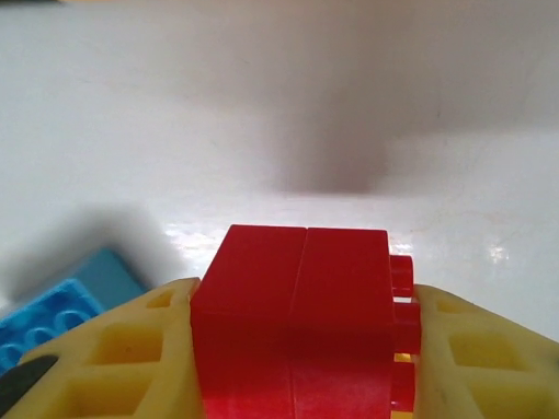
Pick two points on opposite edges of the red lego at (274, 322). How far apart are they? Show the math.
Actual size ≈ 4.0 cm
Edges: (192, 322), (419, 322)
Size in pixels = 419 - 192 = 227 px
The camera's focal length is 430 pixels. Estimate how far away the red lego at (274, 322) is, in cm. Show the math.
Depth = focal length * actual size / size in pixels = 430 * 4.0 / 227 = 7.6 cm
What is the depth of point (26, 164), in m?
0.152
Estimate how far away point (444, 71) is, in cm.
12.3
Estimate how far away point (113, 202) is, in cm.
15.3
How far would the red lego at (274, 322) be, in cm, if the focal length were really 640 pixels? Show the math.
Depth = focal length * actual size / size in pixels = 640 * 4.0 / 227 = 11.3 cm
